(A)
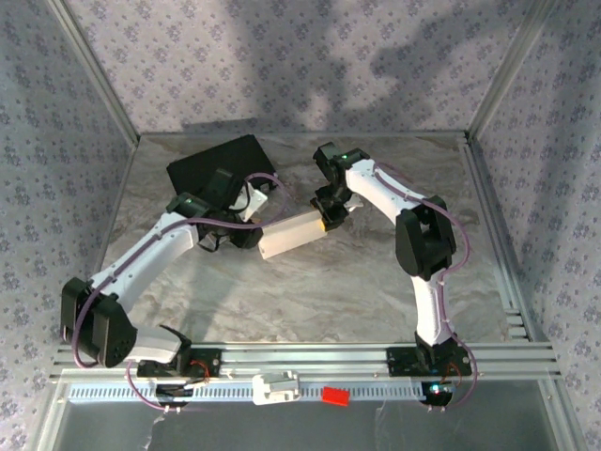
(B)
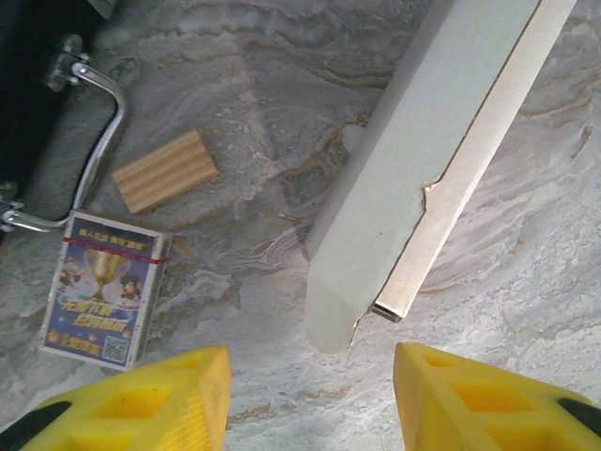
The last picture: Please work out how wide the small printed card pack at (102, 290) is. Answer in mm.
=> 63mm
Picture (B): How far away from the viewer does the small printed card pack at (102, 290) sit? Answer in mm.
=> 224mm
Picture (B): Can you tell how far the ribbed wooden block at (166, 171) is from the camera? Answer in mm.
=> 228mm
